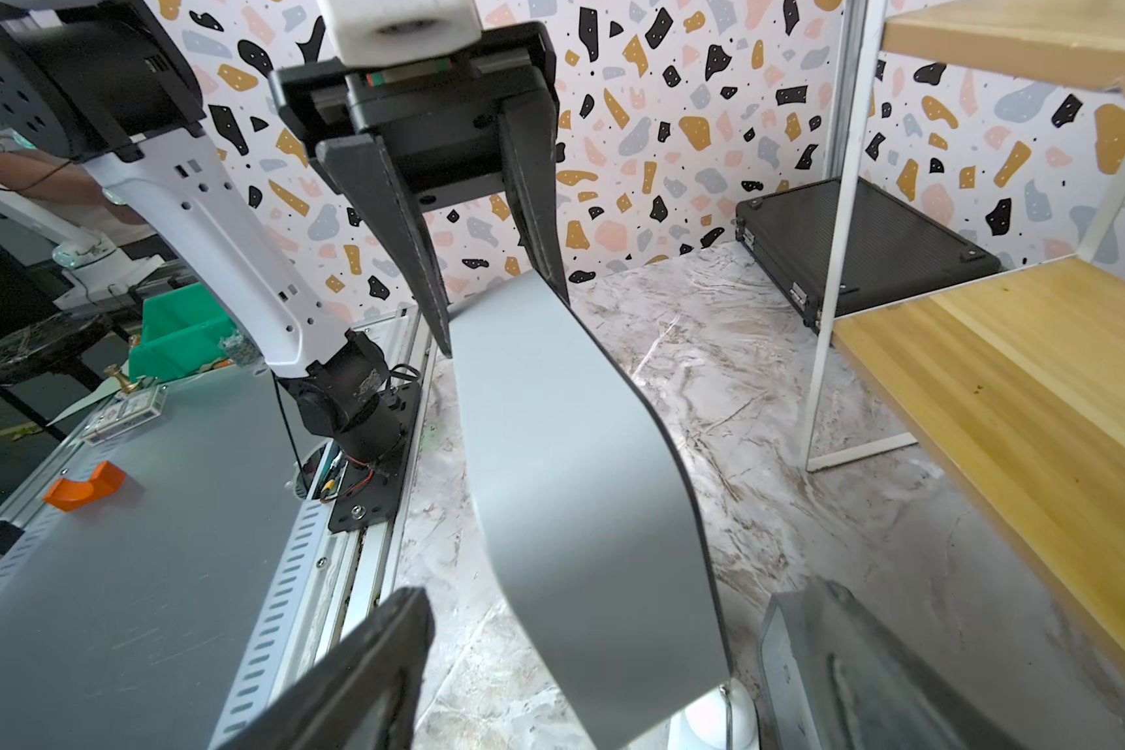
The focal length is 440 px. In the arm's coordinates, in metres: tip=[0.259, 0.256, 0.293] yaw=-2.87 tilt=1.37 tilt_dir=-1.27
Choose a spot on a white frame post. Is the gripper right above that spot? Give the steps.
White frame post: pixel (829, 305)
Where the gripper would land: (621, 606)
Gap right in the image ≈ 0.134 m
Gap up in the image ≈ 0.218 m
Image right, in the arm's axes = (cos(yaw), sin(yaw)) = (cos(-2.87), sin(-2.87)) = (-0.963, -0.268)
Image up, in the arm's axes = (-sin(yaw), cos(yaw)) = (0.268, -0.963)
Move = gap right · image right + gap up · image up = 0.134 · (-0.963, -0.268) + 0.218 · (0.268, -0.963) = (-0.071, -0.246) m
Goal = tip + move = (0.259, 0.256) + (-0.071, -0.246) = (0.188, 0.010) m
Distance to move = √((-0.071)² + (-0.246)²) = 0.256 m
Lined up (within 0.02 m)? 0.256 ≥ 0.02, so no
